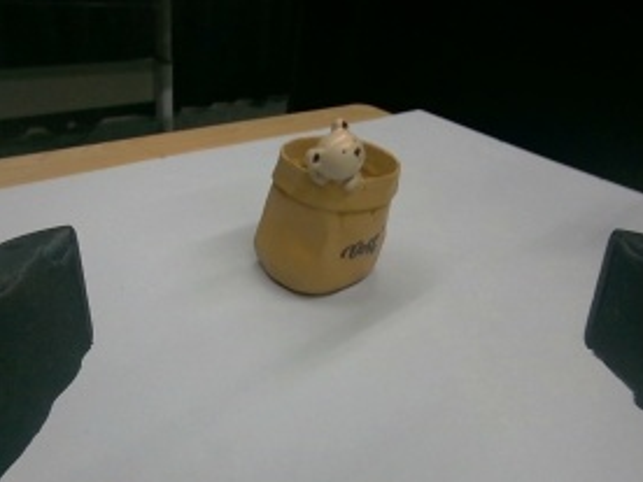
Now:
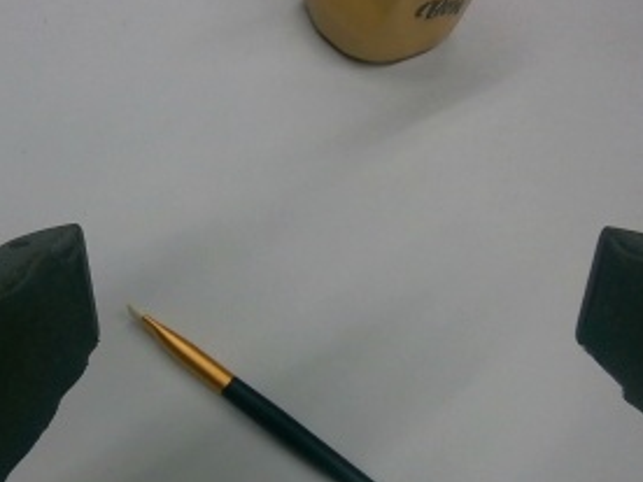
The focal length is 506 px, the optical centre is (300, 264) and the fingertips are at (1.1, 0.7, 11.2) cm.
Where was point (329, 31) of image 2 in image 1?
[280, 276]
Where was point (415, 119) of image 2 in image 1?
[357, 331]
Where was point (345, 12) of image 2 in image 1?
[289, 261]
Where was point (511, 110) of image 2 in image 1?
[433, 316]
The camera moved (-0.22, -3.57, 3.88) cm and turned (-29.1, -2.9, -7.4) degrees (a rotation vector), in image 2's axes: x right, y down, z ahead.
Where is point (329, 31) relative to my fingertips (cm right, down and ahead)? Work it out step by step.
Same point in image 1: (280, 276)
Lens distortion: small
Without the rotation = (280, 276) rotated by (29.1, 2.9, 7.4) degrees = (322, -3)
Disparity in y = -3 - 31 = -34 px
Pixels from centre = -3 - 264 = -267 px
Depth = (focal length * move down - pixels from centre * move ahead) / disparity = (506 * (-3.57) - (-267) * 3.88) / (-34) = (-1806.42 - (-1035.96)) / (-34) = -770.46 / (-34) = 22.7 cm
Right of the camera = (x - centre x) * depth / focal length = (329 - 300) * 22.7 / 506 = 1.3 cm
Down from the camera = (y - centre y) * depth / focal length = (31 - 264) * 22.7 / 506 = -10.5 cm
From the fingertips = (right, down, depth) - fingertips = (1.3, -10.5, 22.7) - (1.1, 0.7, 11.2) = (0.2, -11.2, 11.5) cm
Between the fingers? no
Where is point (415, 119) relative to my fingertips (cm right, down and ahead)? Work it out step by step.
Same point in image 1: (357, 331)
Lens distortion: small
Without the rotation = (357, 331) rotated by (29.1, 2.9, 7.4) degrees = (396, 74)
Disparity in y = 74 - 119 = -45 px
Pixels from centre = 74 - 264 = -190 px
Depth = (focal length * move down - pixels from centre * move ahead) / disparity = (506 * (-3.57) - (-190) * 3.88) / (-45) = (-1806.42 - (-737.2)) / (-45) = -1069.22 / (-45) = 23.8 cm
Right of the camera = (x - centre x) * depth / focal length = (415 - 300) * 23.8 / 506 = 5.4 cm
Down from the camera = (y - centre y) * depth / focal length = (119 - 264) * 23.8 / 506 = -6.8 cm
From the fingertips = (right, down, depth) - fingertips = (5.4, -6.8, 23.8) - (1.1, 0.7, 11.2) = (4.3, -7.5, 12.6) cm
Between the fingers? no
